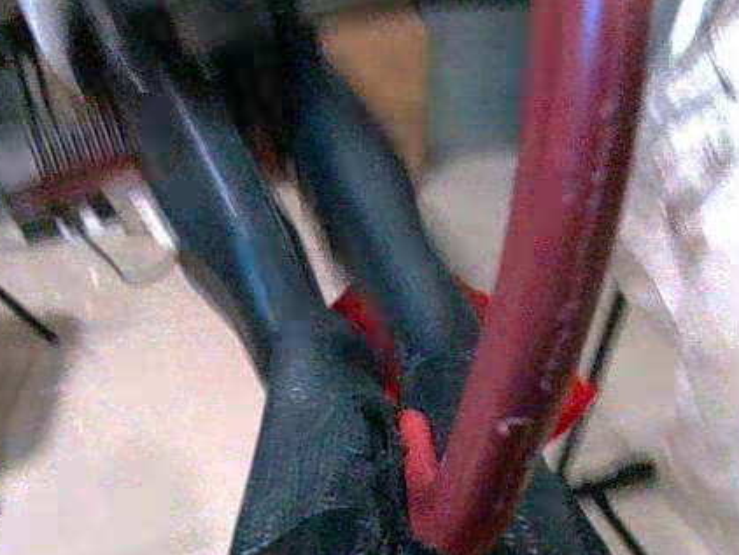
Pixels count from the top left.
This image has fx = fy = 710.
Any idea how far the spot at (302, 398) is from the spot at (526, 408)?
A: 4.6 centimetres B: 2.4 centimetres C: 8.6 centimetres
B
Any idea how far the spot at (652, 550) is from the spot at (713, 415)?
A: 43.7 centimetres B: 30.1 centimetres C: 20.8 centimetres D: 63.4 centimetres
A
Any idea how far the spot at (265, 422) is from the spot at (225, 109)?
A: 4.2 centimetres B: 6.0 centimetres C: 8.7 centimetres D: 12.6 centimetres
B
